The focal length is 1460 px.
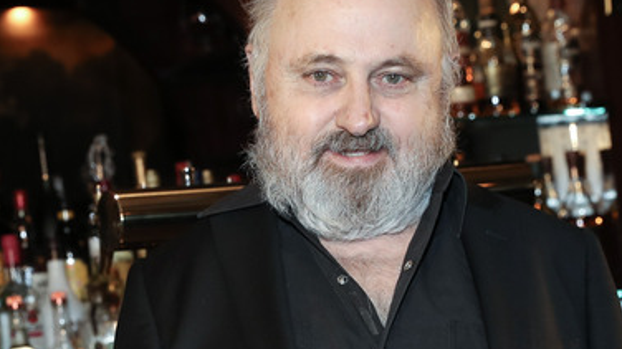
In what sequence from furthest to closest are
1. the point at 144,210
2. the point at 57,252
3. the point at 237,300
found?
the point at 57,252 → the point at 144,210 → the point at 237,300

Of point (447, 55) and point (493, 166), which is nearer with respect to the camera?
point (447, 55)

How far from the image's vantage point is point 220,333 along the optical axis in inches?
56.2

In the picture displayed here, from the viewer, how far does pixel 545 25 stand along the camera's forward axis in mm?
2987

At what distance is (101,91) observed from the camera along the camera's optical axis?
3.13 m

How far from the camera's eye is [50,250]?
2.90 metres

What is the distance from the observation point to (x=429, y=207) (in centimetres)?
152

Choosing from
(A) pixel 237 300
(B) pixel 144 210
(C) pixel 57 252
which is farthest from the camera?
(C) pixel 57 252

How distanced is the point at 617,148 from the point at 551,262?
4.72 ft

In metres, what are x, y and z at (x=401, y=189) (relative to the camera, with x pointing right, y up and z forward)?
(0.09, -0.02, 1.48)

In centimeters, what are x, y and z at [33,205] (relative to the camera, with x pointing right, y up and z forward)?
(-58, -7, 305)

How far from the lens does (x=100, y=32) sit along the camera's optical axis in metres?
3.14

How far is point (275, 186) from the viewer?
5.01ft

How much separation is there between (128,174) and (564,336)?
1841mm

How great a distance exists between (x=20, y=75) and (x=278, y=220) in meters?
1.68

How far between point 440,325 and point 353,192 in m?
0.16

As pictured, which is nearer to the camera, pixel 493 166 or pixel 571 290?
pixel 571 290

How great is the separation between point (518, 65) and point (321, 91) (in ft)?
5.25

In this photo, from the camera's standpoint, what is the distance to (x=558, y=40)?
117 inches

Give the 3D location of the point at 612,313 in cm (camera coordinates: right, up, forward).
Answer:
(30, -14, 146)

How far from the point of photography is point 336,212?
58.2 inches

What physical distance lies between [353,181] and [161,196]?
38cm

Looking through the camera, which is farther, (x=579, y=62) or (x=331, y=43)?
(x=579, y=62)
